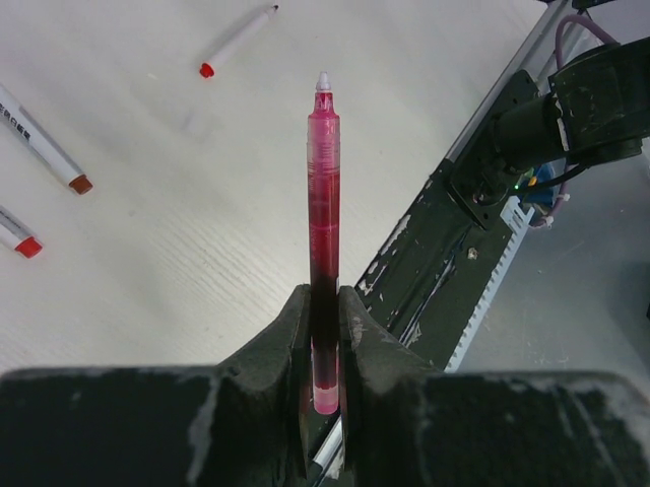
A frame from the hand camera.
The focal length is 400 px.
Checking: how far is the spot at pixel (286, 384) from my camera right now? It's roughly 67 mm from the lens.
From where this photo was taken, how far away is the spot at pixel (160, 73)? Depth: 255 mm.
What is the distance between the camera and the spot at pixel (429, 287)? Looks like 347 mm.
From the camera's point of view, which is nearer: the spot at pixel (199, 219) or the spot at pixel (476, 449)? That's the spot at pixel (476, 449).
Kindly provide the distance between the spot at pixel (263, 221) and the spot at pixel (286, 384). Around 220 mm.
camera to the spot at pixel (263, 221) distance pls Around 280 mm.
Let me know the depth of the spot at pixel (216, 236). Its depth is about 262 mm.
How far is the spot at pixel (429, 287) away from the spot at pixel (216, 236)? ~187 mm
